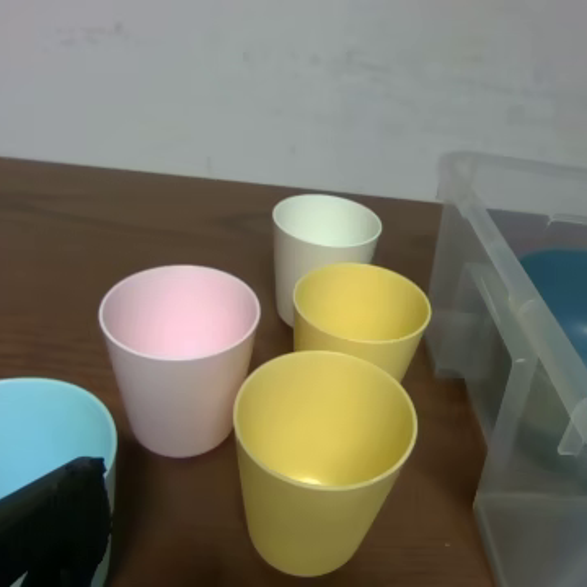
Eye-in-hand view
1. hey, in this photo is the white cup at (326, 227) on the left or right side of the pink cup at (178, 317)?
right
2. one word, left or right: which side of the white cup at (326, 227) is the blue cup at (0, 431) on in the picture?
left
3. Going by the picture alone, is the pink cup at (178, 317) up or down from the white cup at (326, 227)? One word.
down
4. Would the fingertips undershoot the level of the blue cup at (0, 431) were the gripper moved 5.6 cm forward along its axis? Reply YES or NO.
YES.
5. Assuming the blue cup at (0, 431) stays put, should the white cup at (326, 227) be carried down or up in the picture to reach it?
down
6. Moving the gripper 40 cm ahead, are its fingertips carried past the white cup at (326, 227)? Reply YES or NO.
YES.
